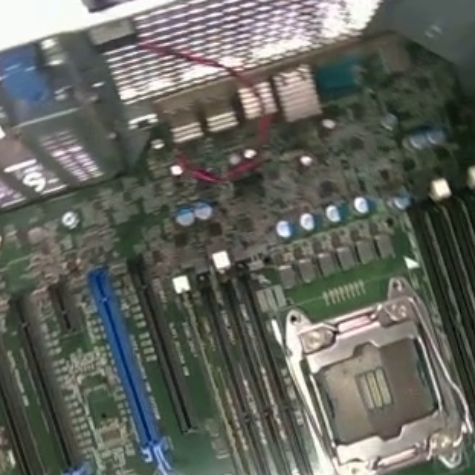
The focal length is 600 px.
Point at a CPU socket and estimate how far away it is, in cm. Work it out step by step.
Location: (385, 403)
Edges: (355, 312), (401, 466)
Apparent size = sqrt((401 - 355)**2 + (466 - 312)**2) = 161 px
Real size ~ 8.2 cm
Distance from the camera = focal length * real size / apparent size = 600 * 8.2 / 161 = 30.6 cm
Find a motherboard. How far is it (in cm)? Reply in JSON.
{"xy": [141, 350], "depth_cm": 30.8}
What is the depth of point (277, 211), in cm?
31.1
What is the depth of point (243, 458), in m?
0.308
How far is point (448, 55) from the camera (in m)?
0.262
